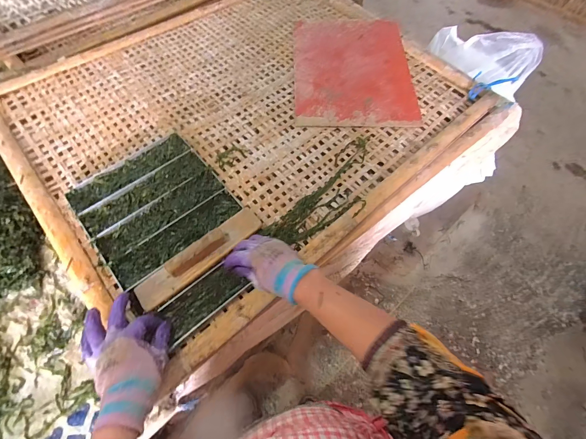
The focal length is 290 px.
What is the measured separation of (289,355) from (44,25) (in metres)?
1.387

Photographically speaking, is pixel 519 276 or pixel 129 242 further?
pixel 519 276

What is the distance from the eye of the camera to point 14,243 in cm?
59.1

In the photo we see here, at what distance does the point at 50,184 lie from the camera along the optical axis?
585 millimetres

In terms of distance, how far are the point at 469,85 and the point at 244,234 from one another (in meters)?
0.745

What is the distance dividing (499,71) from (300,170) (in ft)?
3.100

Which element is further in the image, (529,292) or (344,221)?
(529,292)

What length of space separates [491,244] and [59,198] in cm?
188.0

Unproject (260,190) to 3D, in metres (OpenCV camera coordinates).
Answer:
(-0.067, -0.059, 0.599)

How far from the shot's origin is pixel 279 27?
865mm

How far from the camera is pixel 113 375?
367mm

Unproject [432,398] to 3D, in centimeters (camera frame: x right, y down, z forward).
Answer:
(14.3, 18.4, 30.2)

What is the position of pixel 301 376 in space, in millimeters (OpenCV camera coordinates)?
(38, 666, 1248)

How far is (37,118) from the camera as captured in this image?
66.8 cm

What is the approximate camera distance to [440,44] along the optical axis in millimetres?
1068

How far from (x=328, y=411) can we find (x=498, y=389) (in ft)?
4.234

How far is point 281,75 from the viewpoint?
0.784m

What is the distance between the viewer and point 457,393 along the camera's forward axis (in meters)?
0.284

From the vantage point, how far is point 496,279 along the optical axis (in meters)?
1.519

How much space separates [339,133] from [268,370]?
0.998 metres

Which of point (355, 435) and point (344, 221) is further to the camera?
point (344, 221)

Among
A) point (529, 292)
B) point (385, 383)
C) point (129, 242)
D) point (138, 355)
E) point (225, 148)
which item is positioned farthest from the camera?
point (529, 292)

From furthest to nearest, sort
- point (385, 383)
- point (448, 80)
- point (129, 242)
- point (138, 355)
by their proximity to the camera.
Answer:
point (448, 80) → point (129, 242) → point (138, 355) → point (385, 383)
